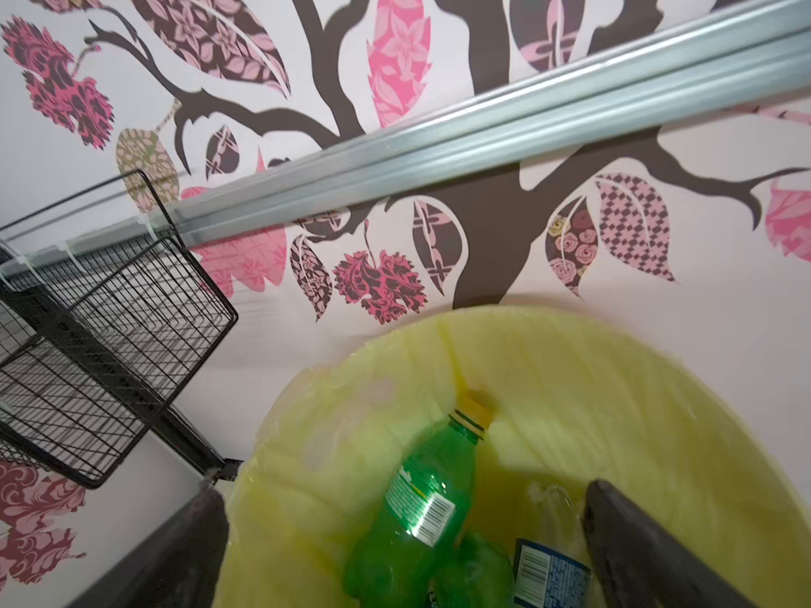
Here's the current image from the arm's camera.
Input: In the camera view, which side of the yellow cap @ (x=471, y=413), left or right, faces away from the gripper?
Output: Right
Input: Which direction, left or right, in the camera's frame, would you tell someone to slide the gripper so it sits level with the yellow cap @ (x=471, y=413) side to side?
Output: Right
